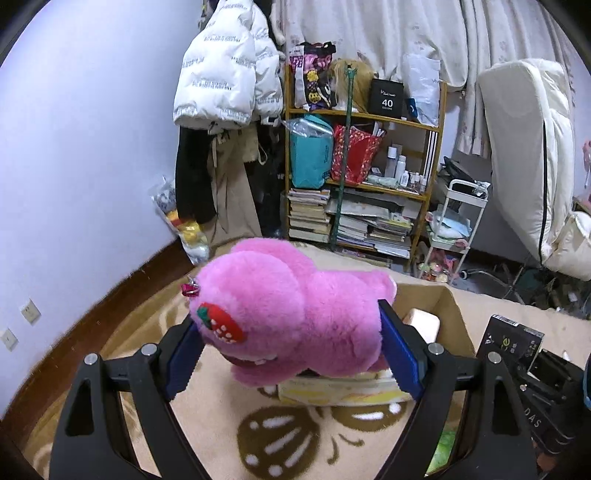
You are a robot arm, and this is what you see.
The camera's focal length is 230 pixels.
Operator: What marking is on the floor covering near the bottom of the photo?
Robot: A brown design with white marks
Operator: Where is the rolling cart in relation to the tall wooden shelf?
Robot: The rolling cart is next to the tall wooden shelf, on its right.
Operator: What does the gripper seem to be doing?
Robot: It seems to be picking up or moving a fuzzy stuffed toy.
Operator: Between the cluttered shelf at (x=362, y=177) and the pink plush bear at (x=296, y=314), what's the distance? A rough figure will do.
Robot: Best guess: 100 cm.
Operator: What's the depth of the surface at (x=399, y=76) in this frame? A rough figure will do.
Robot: The depth is 75 cm.
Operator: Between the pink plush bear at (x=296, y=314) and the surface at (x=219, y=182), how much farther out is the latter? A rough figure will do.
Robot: 92 cm more distance.
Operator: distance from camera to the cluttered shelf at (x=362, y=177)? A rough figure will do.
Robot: 98 cm, roughly.
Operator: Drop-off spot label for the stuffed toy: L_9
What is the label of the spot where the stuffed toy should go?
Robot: L_9
